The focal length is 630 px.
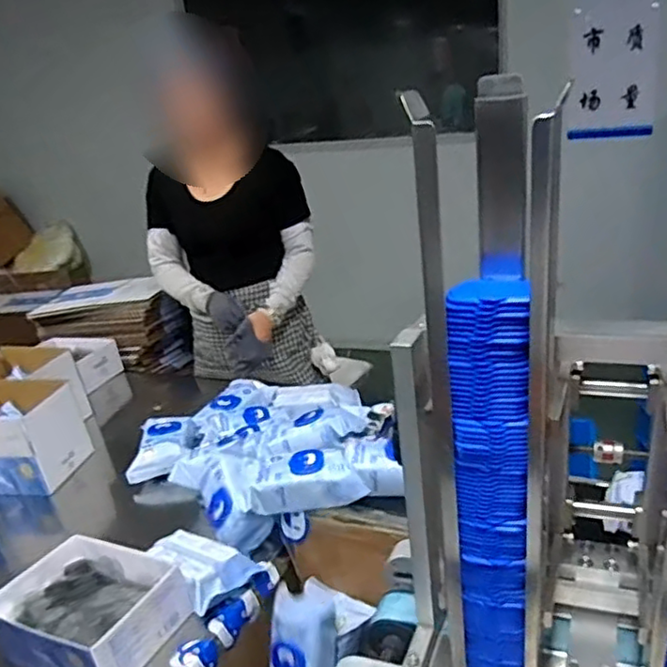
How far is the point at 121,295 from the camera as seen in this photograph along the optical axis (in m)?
2.216

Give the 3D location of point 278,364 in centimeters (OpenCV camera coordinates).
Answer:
(-15.0, 9.3, 182.9)

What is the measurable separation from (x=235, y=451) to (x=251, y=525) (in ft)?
0.593

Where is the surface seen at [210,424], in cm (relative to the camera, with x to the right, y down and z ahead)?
(-29.2, 22.5, 156.7)

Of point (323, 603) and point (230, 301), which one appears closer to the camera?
point (323, 603)

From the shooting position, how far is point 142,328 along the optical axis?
214.2 centimetres

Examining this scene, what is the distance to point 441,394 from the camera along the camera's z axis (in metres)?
0.534

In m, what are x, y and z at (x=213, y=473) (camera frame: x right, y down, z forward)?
(-0.230, 0.276, 1.247)

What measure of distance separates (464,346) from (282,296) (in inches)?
51.55

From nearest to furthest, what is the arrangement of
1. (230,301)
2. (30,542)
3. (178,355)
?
(30,542)
(230,301)
(178,355)

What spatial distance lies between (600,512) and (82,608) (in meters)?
0.868

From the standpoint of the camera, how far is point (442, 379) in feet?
1.728

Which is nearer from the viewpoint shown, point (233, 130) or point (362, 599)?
point (362, 599)

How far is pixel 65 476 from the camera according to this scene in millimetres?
1523

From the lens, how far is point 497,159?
0.510 meters

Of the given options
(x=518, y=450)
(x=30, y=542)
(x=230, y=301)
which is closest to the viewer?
(x=518, y=450)

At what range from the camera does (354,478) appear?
44.63 inches

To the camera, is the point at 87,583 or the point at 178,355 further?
the point at 178,355

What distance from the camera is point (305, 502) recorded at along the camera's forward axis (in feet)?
3.668

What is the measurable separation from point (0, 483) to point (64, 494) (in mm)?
133

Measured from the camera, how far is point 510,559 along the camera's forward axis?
1.856 feet

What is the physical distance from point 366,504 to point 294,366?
30.36 inches

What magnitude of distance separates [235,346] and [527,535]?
51.45 inches
